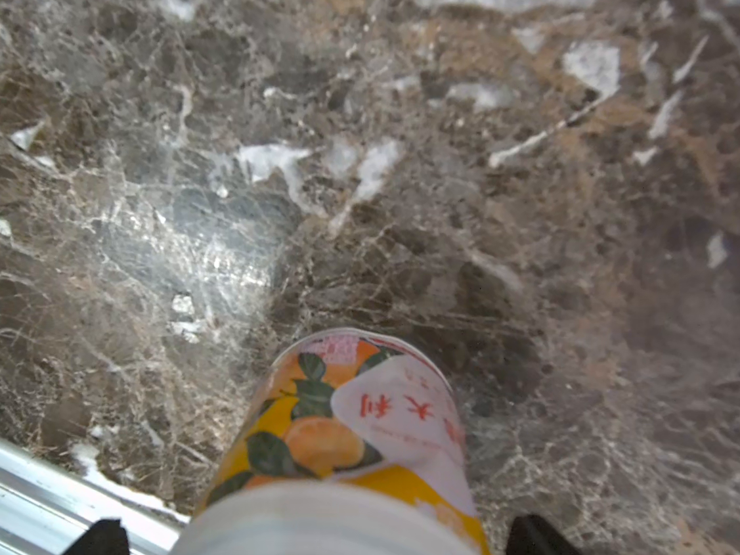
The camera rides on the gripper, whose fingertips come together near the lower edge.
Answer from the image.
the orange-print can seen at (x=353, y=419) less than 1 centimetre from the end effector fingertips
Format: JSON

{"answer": false}

